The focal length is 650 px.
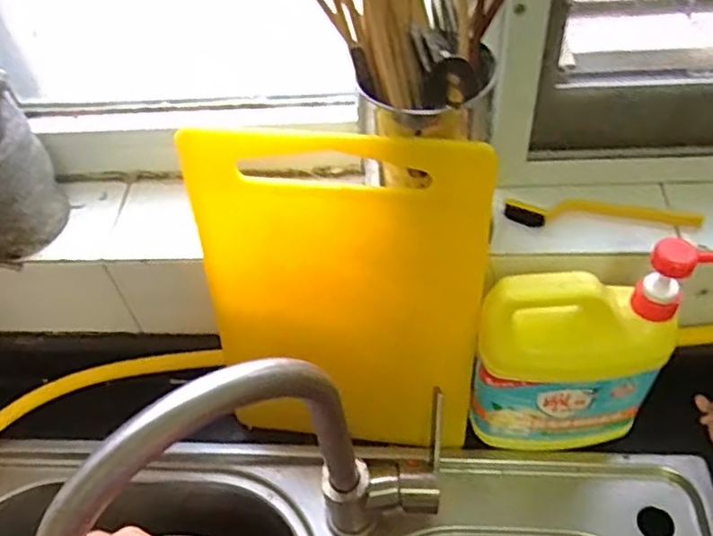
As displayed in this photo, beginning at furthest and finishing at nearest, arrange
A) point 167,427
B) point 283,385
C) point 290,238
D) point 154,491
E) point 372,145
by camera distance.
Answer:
point 154,491 → point 290,238 → point 372,145 → point 283,385 → point 167,427

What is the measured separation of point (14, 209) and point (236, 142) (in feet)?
0.74

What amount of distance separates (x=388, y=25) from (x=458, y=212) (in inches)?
5.33

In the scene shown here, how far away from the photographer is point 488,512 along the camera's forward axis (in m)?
0.70

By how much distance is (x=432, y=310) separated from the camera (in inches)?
20.24

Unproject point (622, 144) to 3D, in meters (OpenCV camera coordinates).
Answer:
(0.236, -0.110, 0.575)

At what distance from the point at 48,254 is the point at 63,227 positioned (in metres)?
0.03

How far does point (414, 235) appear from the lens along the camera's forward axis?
1.578ft

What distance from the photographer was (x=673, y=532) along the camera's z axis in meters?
0.56

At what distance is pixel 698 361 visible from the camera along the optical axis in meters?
0.63

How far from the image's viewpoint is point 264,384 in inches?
14.12

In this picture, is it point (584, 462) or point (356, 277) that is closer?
point (356, 277)

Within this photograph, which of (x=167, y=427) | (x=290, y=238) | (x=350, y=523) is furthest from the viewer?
(x=350, y=523)

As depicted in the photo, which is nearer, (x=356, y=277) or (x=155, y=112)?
(x=356, y=277)

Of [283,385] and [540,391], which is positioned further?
[540,391]

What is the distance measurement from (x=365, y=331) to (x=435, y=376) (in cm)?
7.3

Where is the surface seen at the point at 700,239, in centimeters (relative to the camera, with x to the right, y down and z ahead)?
(28.9, -2.4, 54.4)

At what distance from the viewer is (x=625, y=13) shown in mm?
775

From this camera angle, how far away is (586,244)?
1.783 feet

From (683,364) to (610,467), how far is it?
5.05 inches

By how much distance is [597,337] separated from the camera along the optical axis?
18.86 inches

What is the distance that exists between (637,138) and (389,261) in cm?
25.8

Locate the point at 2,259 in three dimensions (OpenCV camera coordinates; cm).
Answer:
(-31.7, -0.8, 58.0)
